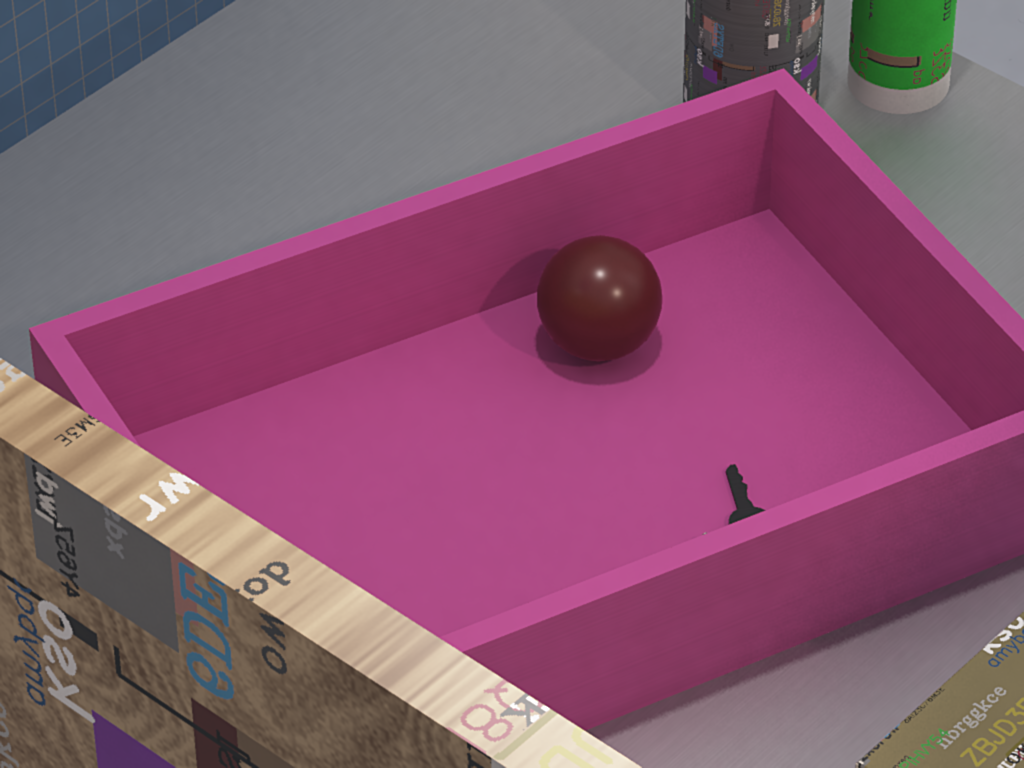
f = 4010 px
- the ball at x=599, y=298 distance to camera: 6 feet.
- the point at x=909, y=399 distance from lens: 6 feet.
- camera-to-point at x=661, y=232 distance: 6 feet.
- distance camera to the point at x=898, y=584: 6 feet.
